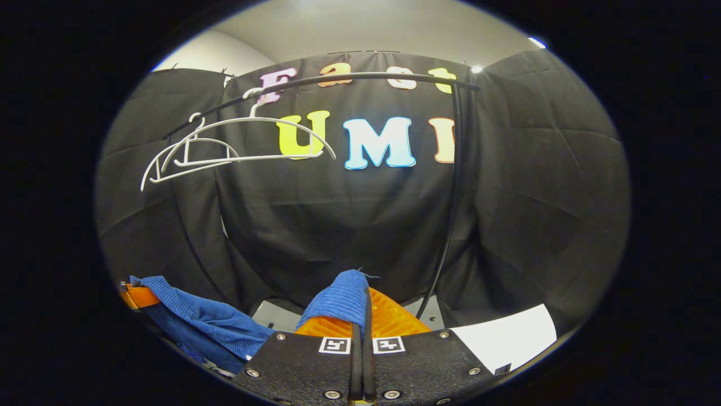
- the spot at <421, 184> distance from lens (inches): 34.5
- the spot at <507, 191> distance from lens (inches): 26.4
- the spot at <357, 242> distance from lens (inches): 35.3
